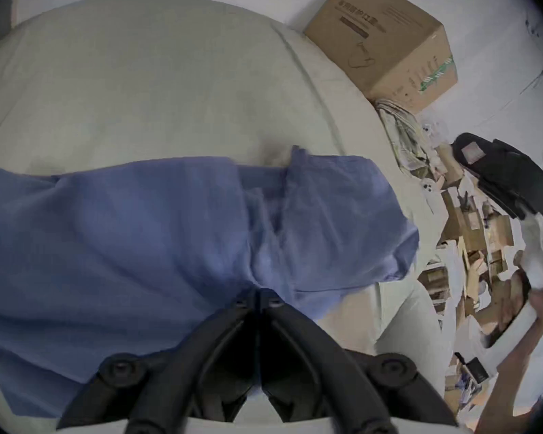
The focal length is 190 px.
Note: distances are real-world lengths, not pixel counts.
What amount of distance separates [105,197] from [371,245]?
213 millimetres

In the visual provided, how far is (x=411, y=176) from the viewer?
48.4 cm

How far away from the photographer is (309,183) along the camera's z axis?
0.556ft

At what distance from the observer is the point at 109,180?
0.327 ft

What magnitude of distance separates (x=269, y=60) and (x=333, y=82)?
24.4 centimetres

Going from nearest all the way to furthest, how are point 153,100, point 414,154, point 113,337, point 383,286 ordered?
point 113,337
point 153,100
point 383,286
point 414,154

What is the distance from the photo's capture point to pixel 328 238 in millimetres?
155

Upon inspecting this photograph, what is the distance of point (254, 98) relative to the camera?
0.736ft

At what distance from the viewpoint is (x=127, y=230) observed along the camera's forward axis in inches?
3.90

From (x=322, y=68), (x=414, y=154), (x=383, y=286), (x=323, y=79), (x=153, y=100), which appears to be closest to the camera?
(x=153, y=100)

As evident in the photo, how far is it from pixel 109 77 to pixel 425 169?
0.75 meters

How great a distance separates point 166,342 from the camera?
0.09 metres

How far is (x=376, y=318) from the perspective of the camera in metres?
0.20

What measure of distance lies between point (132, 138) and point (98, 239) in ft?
0.30

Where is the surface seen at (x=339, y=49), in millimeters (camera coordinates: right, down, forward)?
(327, -753, 628)

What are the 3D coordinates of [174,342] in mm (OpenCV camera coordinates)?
(-57, 77, 91)

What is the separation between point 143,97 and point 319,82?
402 mm

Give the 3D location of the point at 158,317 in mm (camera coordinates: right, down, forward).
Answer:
(-67, 61, 93)

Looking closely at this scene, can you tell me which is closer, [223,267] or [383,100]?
[223,267]

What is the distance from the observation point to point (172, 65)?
17.8cm

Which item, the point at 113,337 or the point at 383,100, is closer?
the point at 113,337

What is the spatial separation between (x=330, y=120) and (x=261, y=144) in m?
0.19

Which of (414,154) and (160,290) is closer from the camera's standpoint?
(160,290)
